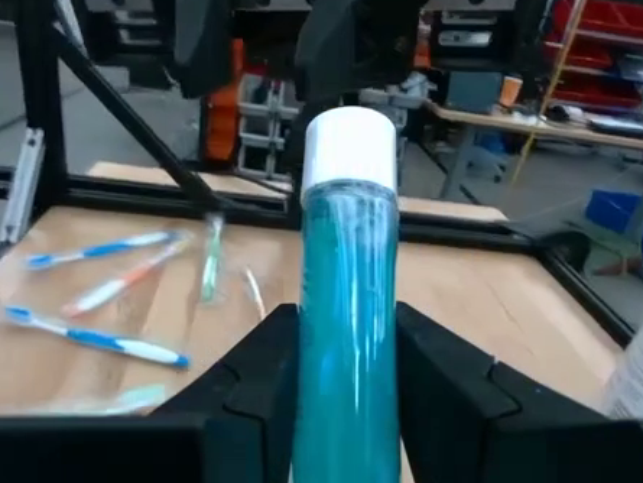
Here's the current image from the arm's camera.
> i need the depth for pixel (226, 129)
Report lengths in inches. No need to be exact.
About 102 inches from the camera.
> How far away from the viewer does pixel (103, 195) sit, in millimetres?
Depth: 650 millimetres.
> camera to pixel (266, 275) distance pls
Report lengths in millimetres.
Depth: 570 millimetres.
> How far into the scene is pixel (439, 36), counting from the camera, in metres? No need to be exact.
The camera is 0.19 metres from pixel (439, 36).
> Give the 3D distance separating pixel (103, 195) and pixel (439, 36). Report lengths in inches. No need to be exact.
About 23 inches.
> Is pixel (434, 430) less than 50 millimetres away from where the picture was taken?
no
